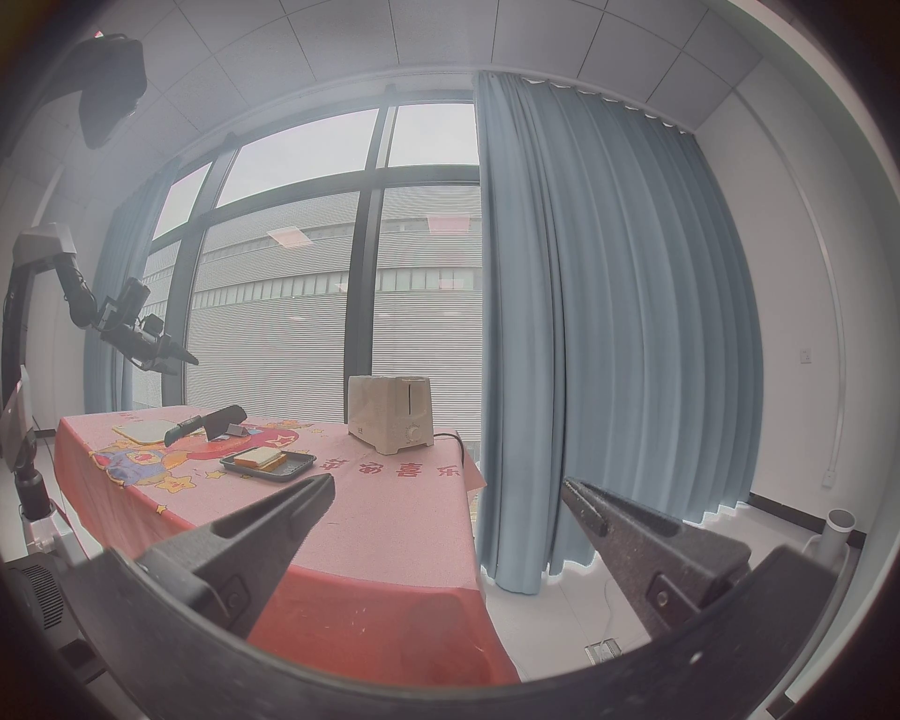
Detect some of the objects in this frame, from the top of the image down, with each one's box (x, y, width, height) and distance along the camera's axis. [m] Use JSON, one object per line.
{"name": "bread slice", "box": [234, 447, 47, 21], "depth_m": 0.345}
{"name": "dark gray tray", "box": [220, 451, 96, 32], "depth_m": 0.397}

